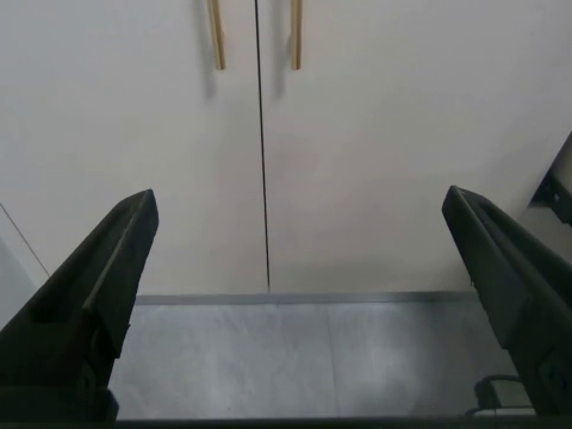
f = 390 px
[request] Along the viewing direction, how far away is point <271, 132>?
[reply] 49.9 centimetres
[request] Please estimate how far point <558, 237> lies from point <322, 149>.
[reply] 44.7 centimetres
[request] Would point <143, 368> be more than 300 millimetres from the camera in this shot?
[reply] yes
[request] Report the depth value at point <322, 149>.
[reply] 52.0 centimetres
